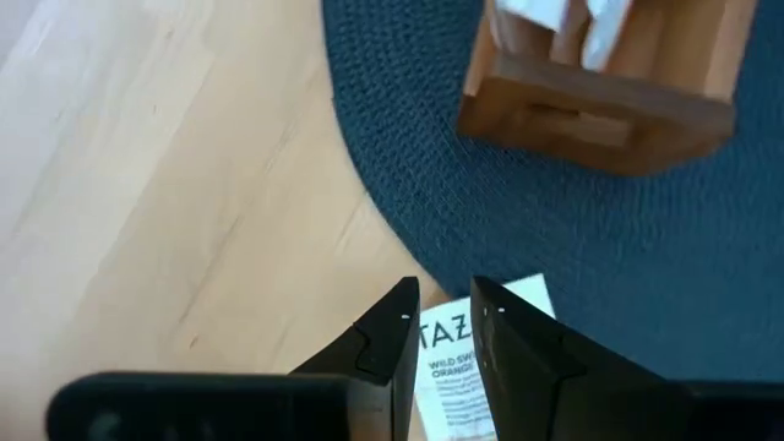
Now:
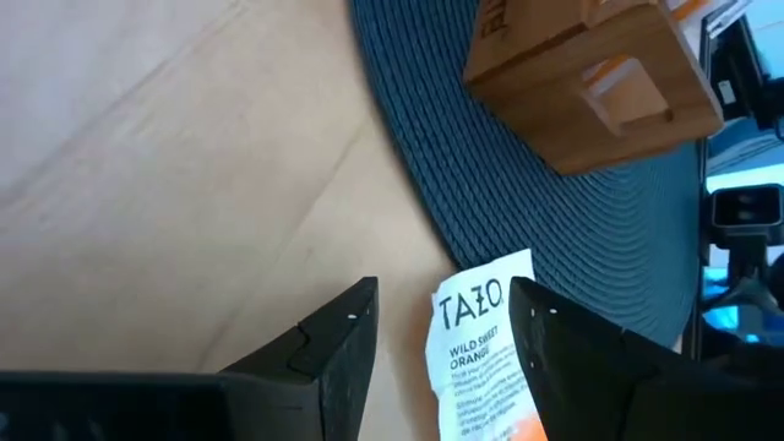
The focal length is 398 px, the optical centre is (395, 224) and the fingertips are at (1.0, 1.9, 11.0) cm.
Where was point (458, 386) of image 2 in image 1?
[441, 390]
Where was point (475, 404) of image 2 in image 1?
[457, 406]
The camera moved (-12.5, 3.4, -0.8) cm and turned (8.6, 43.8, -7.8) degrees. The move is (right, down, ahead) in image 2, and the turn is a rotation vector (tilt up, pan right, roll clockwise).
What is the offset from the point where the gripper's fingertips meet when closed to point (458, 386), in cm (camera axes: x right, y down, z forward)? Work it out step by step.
Same point in image 1: (441, 390)
Lens distortion: small
Without the rotation = (441, 390) rotated by (-8.6, -43.8, 7.8) degrees = (36, 511)
Disparity in x = 36 − 458 = -422 px
Pixels from centre = 36 − 395 = -359 px
Depth = (focal length × move right − pixels from centre × move ahead) / disparity = (398 × (-12.5) − (-359) × (-0.8)) / (-422) = (-4975 − 287.2) / (-422) = -5262.2 / (-422) = 12.5 cm
Right of the camera = (x − centre x) × depth / focal length = (458 − 395) × 12.5 / 398 = 2.0 cm
Down from the camera = (y − centre y) × depth / focal length = (386 − 224) × 12.5 / 398 = 5.1 cm
From the fingertips = (right, down, depth) − fingertips = (2.0, 5.1, 12.5) − (1.0, 1.9, 11.0) = (1.0, 3.2, 1.5) cm
Between the fingers? no
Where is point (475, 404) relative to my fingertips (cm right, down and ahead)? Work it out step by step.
Same point in image 1: (457, 406)
Lens distortion: small
Without the rotation = (457, 406) rotated by (-8.6, -43.8, 7.8) degrees = (60, 529)
Disparity in x = 60 − 475 = -415 px
Pixels from centre = 60 − 395 = -335 px
Depth = (focal length × move right − pixels from centre × move ahead) / disparity = (398 × (-12.5) − (-335) × (-0.8)) / (-415) = (-4975 − 268) / (-415) = -5243 / (-415) = 12.6 cm
Right of the camera = (x − centre x) × depth / focal length = (475 − 395) × 12.6 / 398 = 2.5 cm
Down from the camera = (y − centre y) × depth / focal length = (404 − 224) × 12.6 / 398 = 5.7 cm
From the fingertips = (right, down, depth) − fingertips = (2.5, 5.7, 12.6) − (1.0, 1.9, 11.0) = (1.5, 3.8, 1.6) cm
Between the fingers? no
